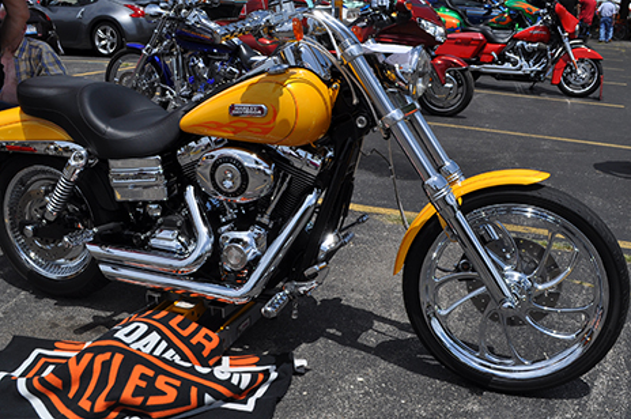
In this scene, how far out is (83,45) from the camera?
14169 millimetres

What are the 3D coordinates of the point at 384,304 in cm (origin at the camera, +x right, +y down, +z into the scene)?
(38, 52, 363)

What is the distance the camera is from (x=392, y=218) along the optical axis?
4.98 meters

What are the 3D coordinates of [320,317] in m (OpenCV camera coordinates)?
(0.02, 0.57, 3.45)

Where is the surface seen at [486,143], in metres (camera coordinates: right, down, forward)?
(1.95, -0.75, 7.57)

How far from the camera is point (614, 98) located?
11548mm

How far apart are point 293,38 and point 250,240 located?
850mm

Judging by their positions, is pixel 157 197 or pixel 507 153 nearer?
pixel 157 197

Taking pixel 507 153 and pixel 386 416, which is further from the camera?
pixel 507 153

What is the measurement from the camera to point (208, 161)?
2837 mm

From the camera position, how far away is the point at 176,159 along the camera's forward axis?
305 centimetres

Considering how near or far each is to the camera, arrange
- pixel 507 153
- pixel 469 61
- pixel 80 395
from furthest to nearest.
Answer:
pixel 469 61, pixel 507 153, pixel 80 395

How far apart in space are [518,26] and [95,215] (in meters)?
12.1

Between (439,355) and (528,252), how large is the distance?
0.59 m

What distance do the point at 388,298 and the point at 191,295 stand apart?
1.16 m

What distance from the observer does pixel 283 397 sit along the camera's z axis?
109 inches

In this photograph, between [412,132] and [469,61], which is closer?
[412,132]

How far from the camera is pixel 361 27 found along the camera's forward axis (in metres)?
3.05

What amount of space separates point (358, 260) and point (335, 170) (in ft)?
4.81

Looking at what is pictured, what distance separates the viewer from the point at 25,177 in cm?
355

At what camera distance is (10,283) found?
3.78 m

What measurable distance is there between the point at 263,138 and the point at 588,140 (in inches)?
248

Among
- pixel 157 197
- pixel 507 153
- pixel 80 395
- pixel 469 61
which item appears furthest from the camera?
pixel 469 61
